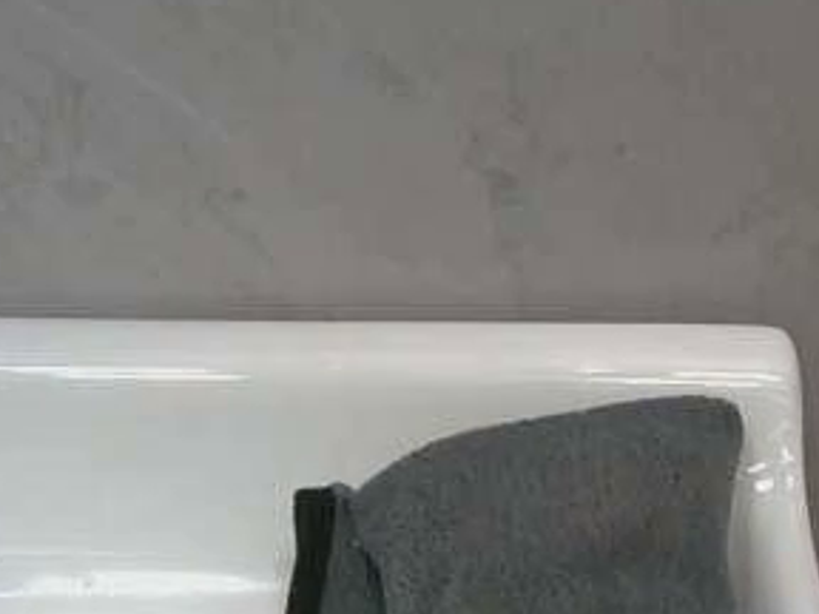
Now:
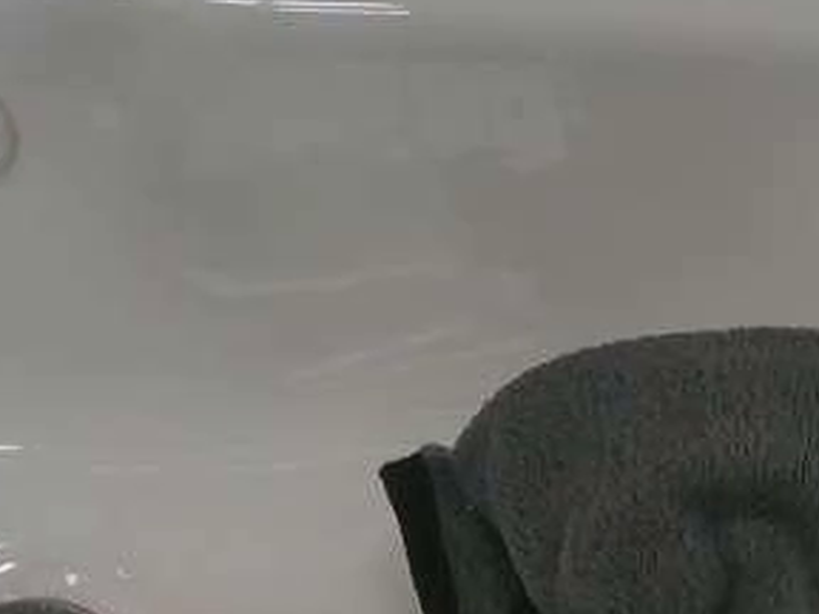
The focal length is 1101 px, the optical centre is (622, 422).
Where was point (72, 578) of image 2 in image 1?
out of view
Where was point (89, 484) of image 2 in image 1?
out of view
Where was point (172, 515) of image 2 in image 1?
out of view
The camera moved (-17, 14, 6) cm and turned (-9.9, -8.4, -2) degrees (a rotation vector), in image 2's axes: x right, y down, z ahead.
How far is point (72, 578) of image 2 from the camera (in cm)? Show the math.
In image 1: out of view, so can't triangulate
Depth ≈ 27.8 cm
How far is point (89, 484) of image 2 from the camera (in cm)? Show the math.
In image 1: out of view, so can't triangulate
Depth ≈ 28.5 cm
